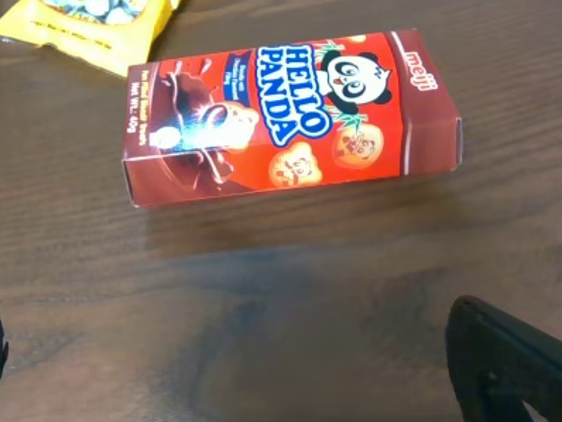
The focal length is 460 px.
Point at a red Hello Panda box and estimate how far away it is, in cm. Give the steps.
Pixel: (314, 112)
Edges: (124, 135), (449, 97)
Size in the image = sqrt((449 - 124)^2 + (135 - 97)^2) = 327 px
Actual size ≈ 13.7 cm
Depth = focal length * actual size / size in the image = 460 * 13.7 / 327 = 19.3 cm
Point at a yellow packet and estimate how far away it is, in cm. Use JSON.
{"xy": [95, 11], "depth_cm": 27.9}
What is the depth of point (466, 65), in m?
0.25
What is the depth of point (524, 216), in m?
0.20
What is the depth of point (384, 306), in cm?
18.6
